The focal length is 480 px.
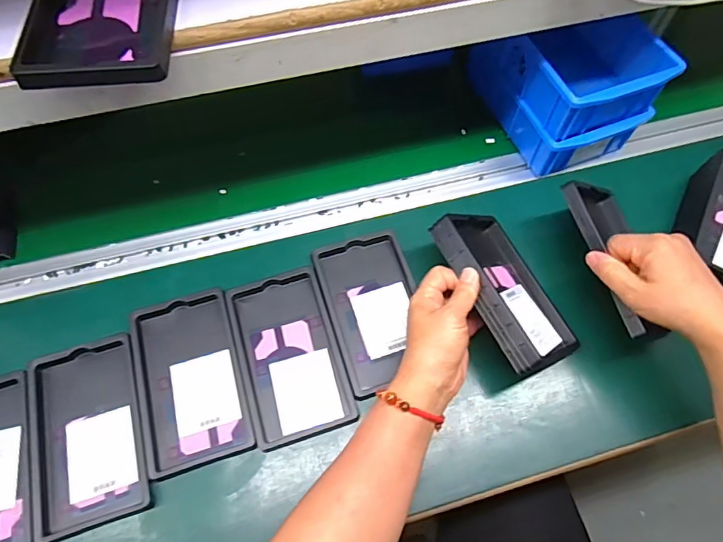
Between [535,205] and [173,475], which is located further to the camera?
[535,205]

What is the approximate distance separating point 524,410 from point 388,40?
35.6 centimetres

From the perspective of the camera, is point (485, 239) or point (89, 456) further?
point (485, 239)

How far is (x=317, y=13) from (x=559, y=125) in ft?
0.905

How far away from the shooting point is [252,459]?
424 millimetres

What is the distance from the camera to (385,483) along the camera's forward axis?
366 mm

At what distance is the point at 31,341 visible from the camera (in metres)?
0.520

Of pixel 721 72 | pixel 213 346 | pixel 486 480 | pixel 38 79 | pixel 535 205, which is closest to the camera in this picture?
pixel 38 79

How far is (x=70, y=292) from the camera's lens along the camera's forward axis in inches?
20.58

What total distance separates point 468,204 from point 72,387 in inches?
18.78

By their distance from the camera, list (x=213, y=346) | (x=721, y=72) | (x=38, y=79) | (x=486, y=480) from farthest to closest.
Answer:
(x=721, y=72) → (x=213, y=346) → (x=486, y=480) → (x=38, y=79)

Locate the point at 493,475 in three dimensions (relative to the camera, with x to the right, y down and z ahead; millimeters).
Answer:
(117, 180, 418)

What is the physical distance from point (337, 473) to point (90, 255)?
35.8 centimetres

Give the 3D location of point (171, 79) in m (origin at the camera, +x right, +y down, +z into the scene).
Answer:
(-0.145, -0.147, 0.372)

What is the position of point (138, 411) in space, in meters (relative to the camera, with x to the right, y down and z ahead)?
(-0.203, 0.128, 0.442)

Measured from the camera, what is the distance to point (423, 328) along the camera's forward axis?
401 millimetres

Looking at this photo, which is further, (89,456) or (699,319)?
(89,456)

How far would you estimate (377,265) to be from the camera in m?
0.507

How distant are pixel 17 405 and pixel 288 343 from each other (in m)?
0.248

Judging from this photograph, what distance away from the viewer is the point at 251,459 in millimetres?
424

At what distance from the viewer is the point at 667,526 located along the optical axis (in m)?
1.004

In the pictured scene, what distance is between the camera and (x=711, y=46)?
2.768 ft

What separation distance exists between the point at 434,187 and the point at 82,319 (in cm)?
41.7
